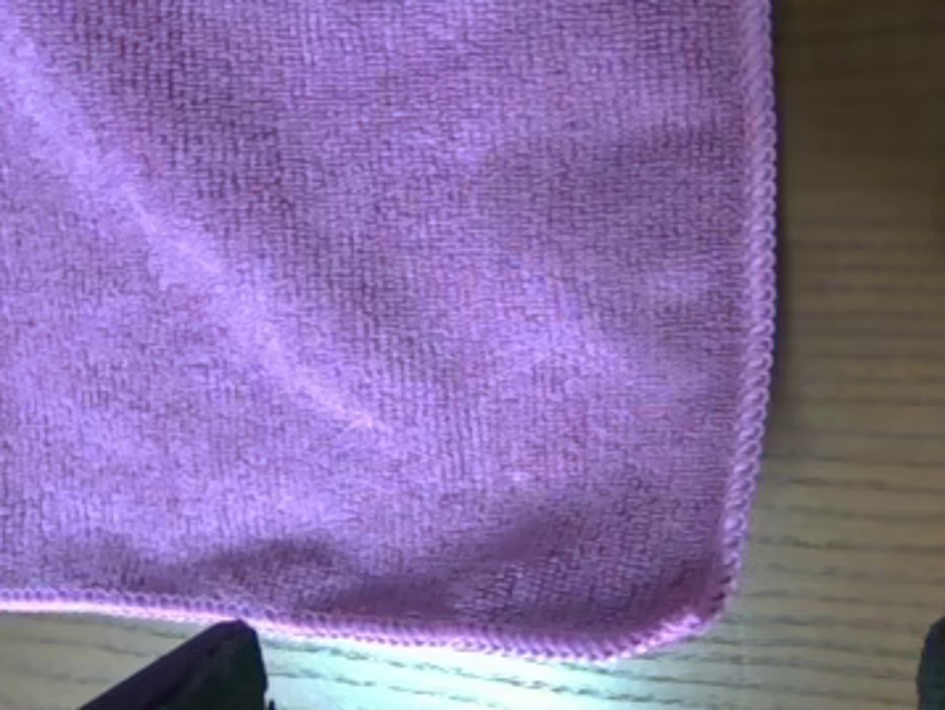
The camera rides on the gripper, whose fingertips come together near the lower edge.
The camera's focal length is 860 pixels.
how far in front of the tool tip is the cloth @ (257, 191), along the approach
7.9 centimetres
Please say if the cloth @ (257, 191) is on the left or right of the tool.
left
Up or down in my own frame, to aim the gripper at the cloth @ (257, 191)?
up
